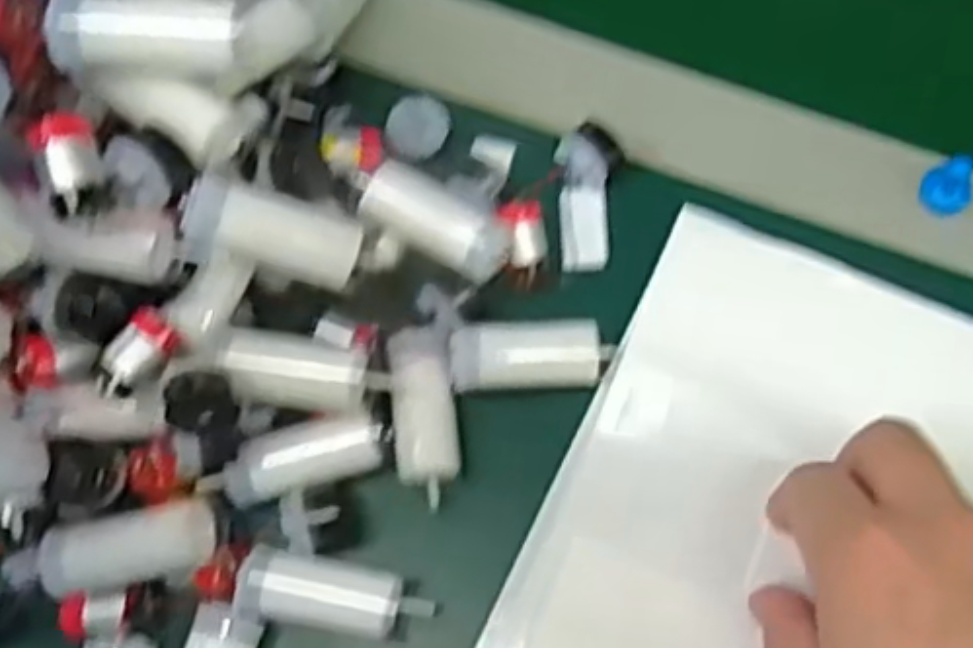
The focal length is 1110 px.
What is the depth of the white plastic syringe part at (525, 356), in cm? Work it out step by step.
Endpoints: (448, 359), (605, 352)
Real span ≈ 5.2 cm
Apparent span = √((605 - 448)² + (359 - 352)²) = 157 px
Distance = focal length · real span / apparent span = 1110 · 5.2 / 157 = 36.8 cm
